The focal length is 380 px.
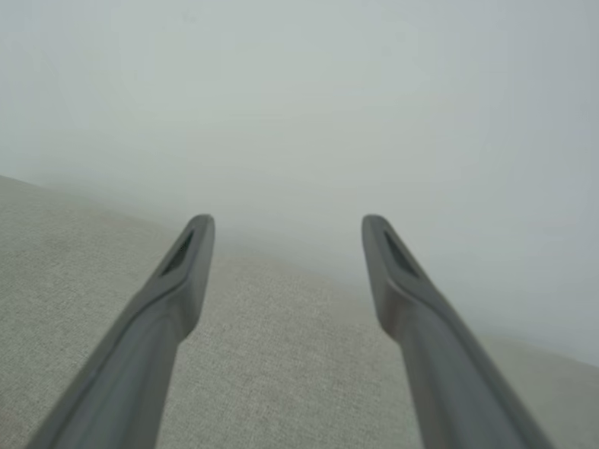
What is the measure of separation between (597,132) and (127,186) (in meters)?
0.739

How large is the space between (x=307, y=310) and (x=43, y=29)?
0.705 metres

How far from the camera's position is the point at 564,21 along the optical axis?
1.312 feet

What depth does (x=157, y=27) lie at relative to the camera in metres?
0.559

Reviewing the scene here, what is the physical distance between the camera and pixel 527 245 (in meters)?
0.509

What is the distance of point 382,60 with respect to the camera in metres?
0.475

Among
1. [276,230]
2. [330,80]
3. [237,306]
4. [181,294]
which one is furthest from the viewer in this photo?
[276,230]

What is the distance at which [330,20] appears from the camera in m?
0.476

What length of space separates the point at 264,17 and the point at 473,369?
543 millimetres

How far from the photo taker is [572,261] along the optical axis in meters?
0.498

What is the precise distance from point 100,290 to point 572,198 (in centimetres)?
55.1

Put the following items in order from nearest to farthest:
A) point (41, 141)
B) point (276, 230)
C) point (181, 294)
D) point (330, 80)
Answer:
point (181, 294) → point (330, 80) → point (276, 230) → point (41, 141)

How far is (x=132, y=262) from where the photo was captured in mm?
396

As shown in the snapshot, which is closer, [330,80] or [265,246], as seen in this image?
[330,80]

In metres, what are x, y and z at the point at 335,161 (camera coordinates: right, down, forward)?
(0.052, -0.094, 0.549)

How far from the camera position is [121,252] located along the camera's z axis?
41.2 cm

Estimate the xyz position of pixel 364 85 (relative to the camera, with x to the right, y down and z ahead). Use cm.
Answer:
(8.6, -18.8, 49.5)

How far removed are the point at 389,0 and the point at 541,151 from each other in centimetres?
26.4

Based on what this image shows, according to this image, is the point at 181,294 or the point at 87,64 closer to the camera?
the point at 181,294

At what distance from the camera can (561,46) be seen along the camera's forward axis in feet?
1.343

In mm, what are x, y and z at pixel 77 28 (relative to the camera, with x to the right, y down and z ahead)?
(-391, -345, 609)

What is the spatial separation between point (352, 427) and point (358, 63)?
420mm

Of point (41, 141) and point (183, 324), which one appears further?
point (41, 141)
